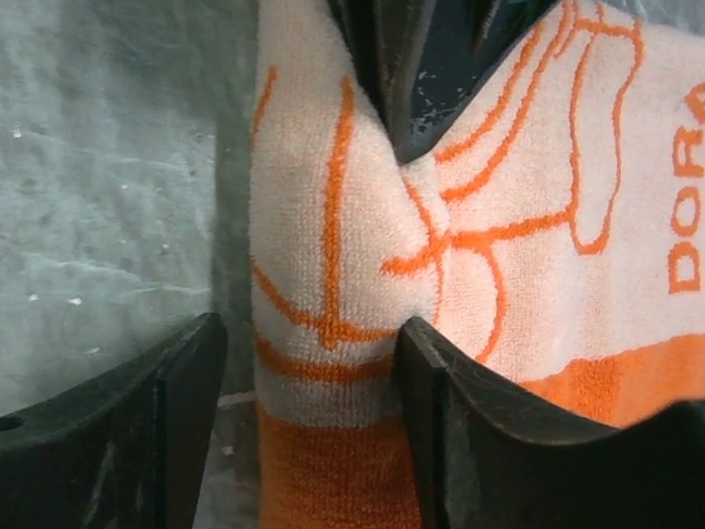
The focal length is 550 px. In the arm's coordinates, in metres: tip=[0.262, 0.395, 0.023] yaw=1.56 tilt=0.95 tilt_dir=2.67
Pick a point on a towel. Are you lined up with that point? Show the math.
Towel: pixel (564, 236)
Where the gripper would land if it went straight down: (308, 328)
Gap right in the picture ~ 0.104 m
Gap up in the picture ~ 0.024 m
Picture right, in the arm's axes = (cos(yaw), sin(yaw)) = (cos(1.56), sin(1.56)) = (0.011, 1.000)
Picture up, in the arm's axes = (-sin(yaw), cos(yaw)) = (-1.000, 0.011)
Move = gap right * picture right + gap up * picture up = 0.104 * (0.011, 1.000) + 0.024 * (-1.000, 0.011) = (-0.023, 0.104) m
Target = tip + move = (0.262, 0.395) + (-0.023, 0.104) = (0.239, 0.499) m
Distance to move = sqrt((-0.023)**2 + 0.104**2) = 0.107 m
Lined up (within 0.02 m)? 0.107 >= 0.02, so no
